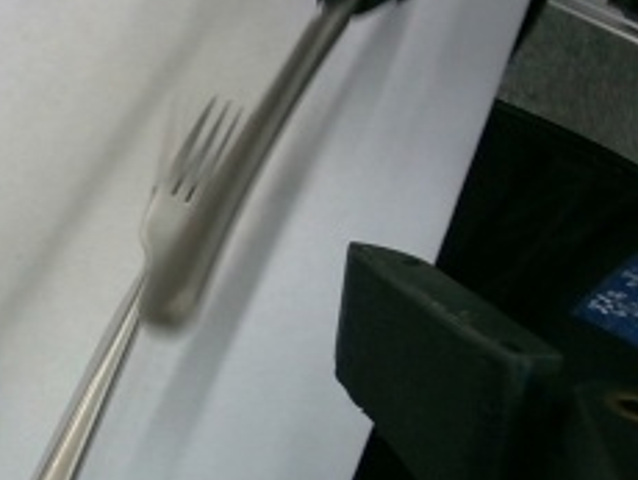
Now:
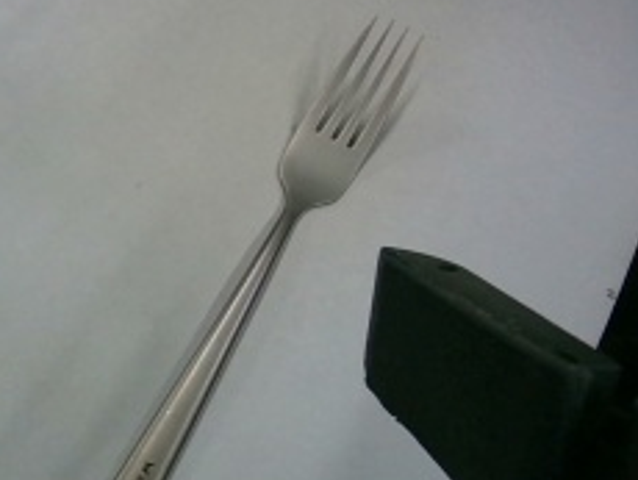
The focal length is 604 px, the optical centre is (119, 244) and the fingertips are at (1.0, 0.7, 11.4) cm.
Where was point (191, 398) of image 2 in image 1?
[74, 447]
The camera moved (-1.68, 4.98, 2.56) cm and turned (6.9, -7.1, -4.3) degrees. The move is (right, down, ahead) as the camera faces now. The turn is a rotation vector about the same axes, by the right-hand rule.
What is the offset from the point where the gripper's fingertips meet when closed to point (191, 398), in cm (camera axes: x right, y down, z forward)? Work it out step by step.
Match in image 1: (74, 447)
Lens distortion: small
With the camera's turn undone = (74, 447) rotated by (-6.9, 7.1, 4.3) degrees = (130, 530)
Shift in y = 530 - 398 = 132 px
Pixels from centre = 530 - 244 = 286 px
Depth = (focal length * move down - pixels from centre * move ahead) / shift = (604 * 4.98 - 286 * 2.56) / 132 = (3007.92 - 732.16) / 132 = 2275.76 / 132 = 17.2 cm
Right of the camera = (x - centre x) * depth / focal length = (191 - 119) * 17.2 / 604 = 2.1 cm
Down from the camera = (y - centre y) * depth / focal length = (398 - 244) * 17.2 / 604 = 4.4 cm
Offset = (right, down, depth) - fingertips = (2.1, 4.4, 17.2) - (1.0, 0.7, 11.4) = (1.1, 3.7, 5.8) cm
Between the fingers? no
